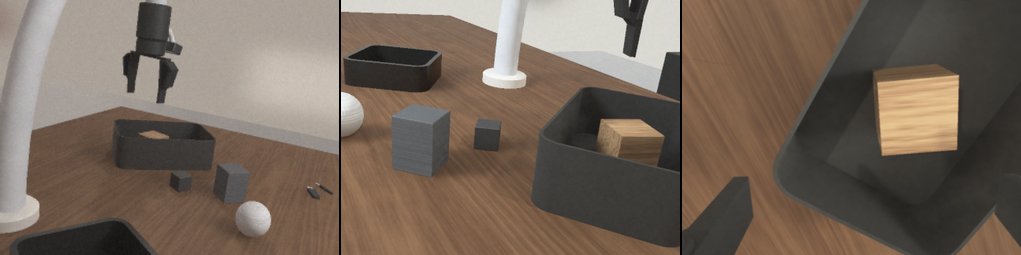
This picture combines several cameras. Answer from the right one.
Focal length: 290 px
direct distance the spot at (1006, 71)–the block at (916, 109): 4 in
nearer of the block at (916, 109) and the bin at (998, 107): the block
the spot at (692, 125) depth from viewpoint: 10 in
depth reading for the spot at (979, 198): 9 in
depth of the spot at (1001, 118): 10 in
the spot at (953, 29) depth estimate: 9 in
